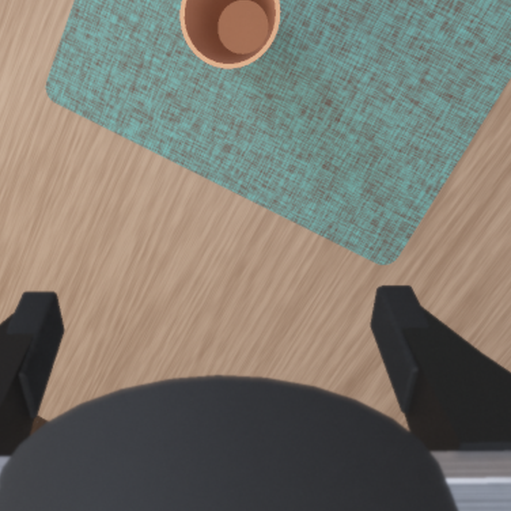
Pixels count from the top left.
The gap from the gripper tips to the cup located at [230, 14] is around 38.4 cm.
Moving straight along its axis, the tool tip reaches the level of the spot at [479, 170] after 32.2 cm.
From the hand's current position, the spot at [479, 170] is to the right.
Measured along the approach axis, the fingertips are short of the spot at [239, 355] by 29.9 cm.
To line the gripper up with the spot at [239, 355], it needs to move 2.9 cm to the right.
